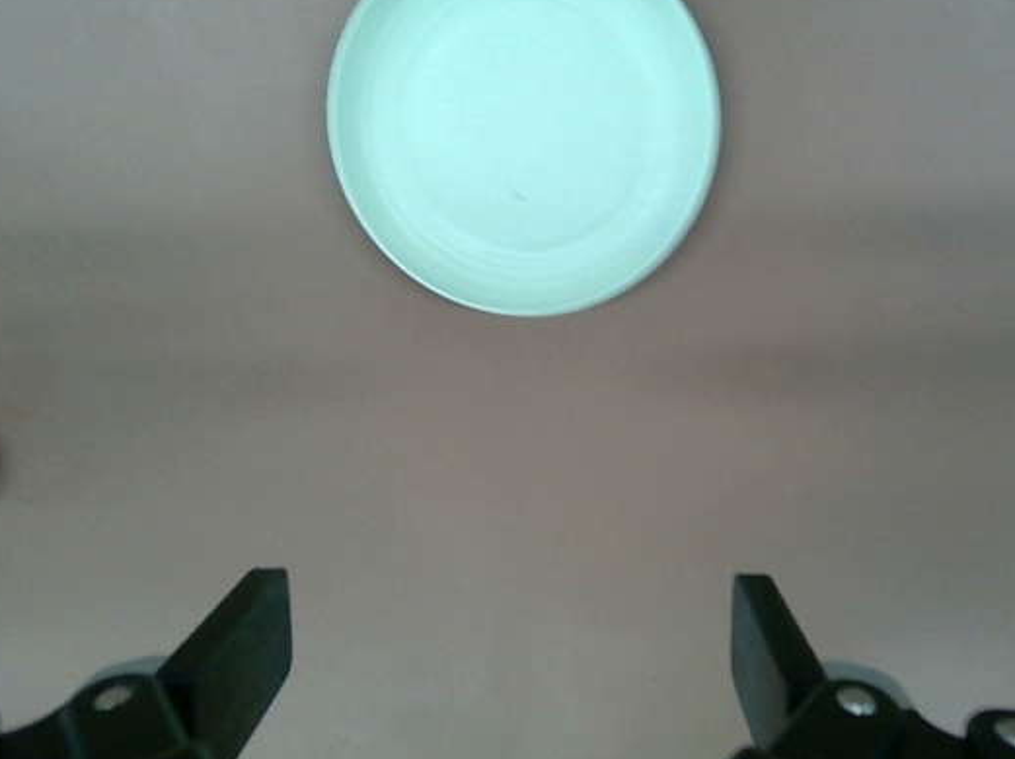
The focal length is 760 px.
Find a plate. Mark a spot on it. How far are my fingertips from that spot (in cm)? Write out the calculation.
Where the fingertips would meet: at (518, 590), depth ≈ 16.4 cm
Plate: at (526, 90), depth ≈ 45.1 cm
Forward = object depth - fingertip depth = 45.1 - 16.4 = 28.7 cm
Right of the fingertips ≈ -1.4 cm
Down from the fingertips ≈ -19.5 cm
Distance = sqrt(forward^2 + right^2 + down^2) = sqrt(28.7^2 + (-1.4)^2 + (-19.5)^2) = 34.7 cm
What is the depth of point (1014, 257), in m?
0.469
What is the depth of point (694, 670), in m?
0.571
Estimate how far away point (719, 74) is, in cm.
44.6
